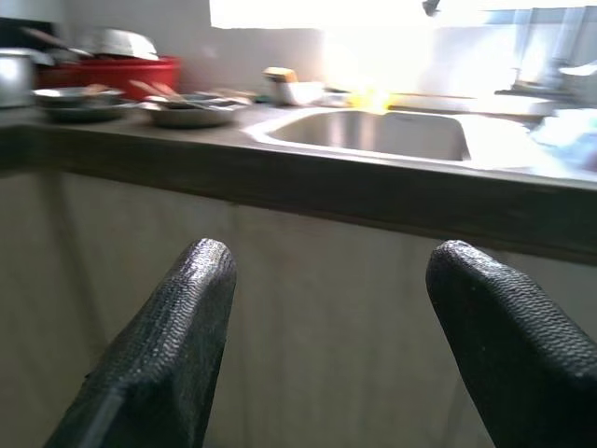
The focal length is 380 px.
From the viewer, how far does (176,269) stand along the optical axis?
0.080 metres

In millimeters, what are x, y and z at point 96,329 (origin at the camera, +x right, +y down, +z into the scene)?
(-490, 267, 922)

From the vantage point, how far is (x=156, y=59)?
969 millimetres

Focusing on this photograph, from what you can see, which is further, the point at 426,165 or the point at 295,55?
the point at 295,55

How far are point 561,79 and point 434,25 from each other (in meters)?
0.293

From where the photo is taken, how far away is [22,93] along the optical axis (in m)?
0.875

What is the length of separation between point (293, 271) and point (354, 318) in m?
0.117

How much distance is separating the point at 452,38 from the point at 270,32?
0.459 meters

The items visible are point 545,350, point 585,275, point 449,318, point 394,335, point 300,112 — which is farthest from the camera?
point 300,112

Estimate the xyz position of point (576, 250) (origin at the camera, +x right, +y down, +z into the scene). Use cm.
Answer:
(30.0, 3.2, 40.4)

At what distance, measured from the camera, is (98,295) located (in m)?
0.878

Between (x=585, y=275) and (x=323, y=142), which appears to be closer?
(x=585, y=275)

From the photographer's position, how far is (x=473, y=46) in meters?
0.838

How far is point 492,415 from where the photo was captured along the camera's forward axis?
0.074 meters

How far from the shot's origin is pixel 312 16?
0.948m

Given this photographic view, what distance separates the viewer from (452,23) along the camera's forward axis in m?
0.839

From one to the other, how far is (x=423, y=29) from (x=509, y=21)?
0.593 feet

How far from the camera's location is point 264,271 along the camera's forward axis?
0.609 meters

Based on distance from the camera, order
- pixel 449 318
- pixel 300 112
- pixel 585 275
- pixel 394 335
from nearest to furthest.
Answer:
pixel 449 318
pixel 585 275
pixel 394 335
pixel 300 112

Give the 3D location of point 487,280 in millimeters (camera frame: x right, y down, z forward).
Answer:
(39, 12, 77)

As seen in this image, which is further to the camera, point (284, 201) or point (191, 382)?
point (284, 201)

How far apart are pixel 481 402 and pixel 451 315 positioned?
0.76 inches

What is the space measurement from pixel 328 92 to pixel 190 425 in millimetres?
941
